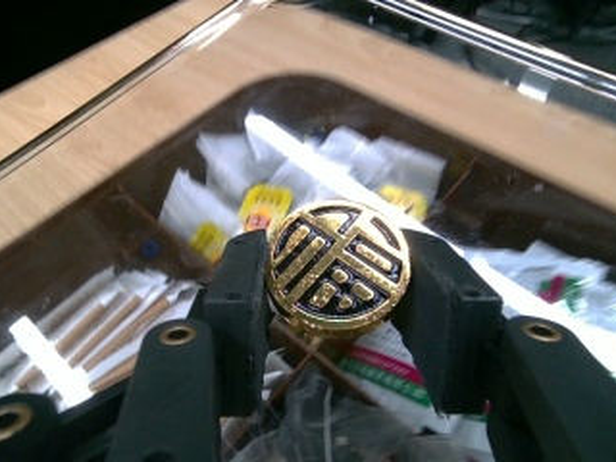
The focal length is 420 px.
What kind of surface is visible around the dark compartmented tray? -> A light wood-look surface surrounds the tray.
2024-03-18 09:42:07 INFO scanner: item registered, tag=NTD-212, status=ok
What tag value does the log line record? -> NTD-212
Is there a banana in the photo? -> No, there is no banana in the photo.
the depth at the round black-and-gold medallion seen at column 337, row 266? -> roughly 91 mm
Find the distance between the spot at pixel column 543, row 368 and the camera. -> roughly 60 mm
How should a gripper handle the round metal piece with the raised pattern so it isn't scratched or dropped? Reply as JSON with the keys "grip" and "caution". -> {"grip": "hold it by its rim from opposite sides with gentle, even pressure", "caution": "avoid scraping the decorated face"}
